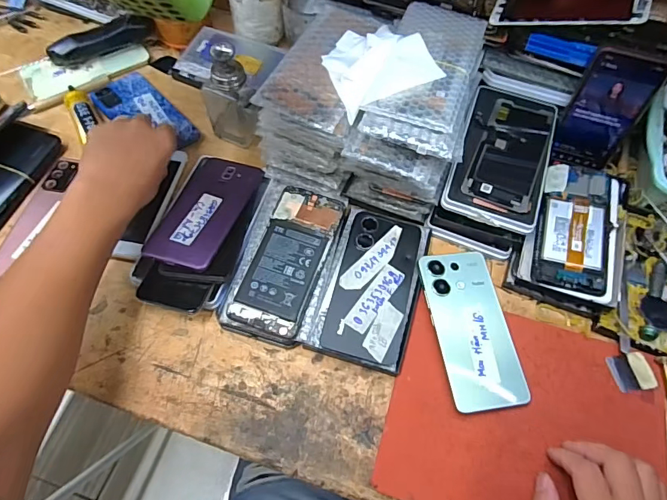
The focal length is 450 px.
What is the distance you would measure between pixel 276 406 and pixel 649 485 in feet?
1.009

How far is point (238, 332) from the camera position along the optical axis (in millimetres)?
450

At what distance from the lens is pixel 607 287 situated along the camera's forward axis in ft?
1.469

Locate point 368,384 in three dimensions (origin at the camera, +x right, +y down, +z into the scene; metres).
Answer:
(0.034, 0.129, 0.427)

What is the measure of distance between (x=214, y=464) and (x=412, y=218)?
77.7 centimetres

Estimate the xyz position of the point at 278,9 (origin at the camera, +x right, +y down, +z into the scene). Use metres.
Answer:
(-0.074, -0.323, 0.597)

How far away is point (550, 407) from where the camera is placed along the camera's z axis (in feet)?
1.351

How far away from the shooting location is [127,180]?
41.9cm

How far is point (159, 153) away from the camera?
1.497 feet

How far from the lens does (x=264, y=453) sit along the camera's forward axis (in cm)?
39.4

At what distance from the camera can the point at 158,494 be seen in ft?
3.131

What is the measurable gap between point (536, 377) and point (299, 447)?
0.233 m

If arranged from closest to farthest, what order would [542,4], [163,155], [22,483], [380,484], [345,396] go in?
[22,483] → [380,484] → [345,396] → [163,155] → [542,4]

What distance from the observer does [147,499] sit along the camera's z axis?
95.2 centimetres

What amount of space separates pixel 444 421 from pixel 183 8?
387 mm

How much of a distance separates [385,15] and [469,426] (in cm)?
44.4

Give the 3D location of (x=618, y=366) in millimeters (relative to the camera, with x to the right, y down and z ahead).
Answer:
(279, 114, 432)

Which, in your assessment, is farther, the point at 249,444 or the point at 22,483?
the point at 249,444

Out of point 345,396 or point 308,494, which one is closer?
point 345,396

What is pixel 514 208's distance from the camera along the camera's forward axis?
46.2cm

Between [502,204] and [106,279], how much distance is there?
1.393 ft

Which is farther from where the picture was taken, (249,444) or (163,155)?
(163,155)

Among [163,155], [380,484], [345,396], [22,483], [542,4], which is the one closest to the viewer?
[22,483]
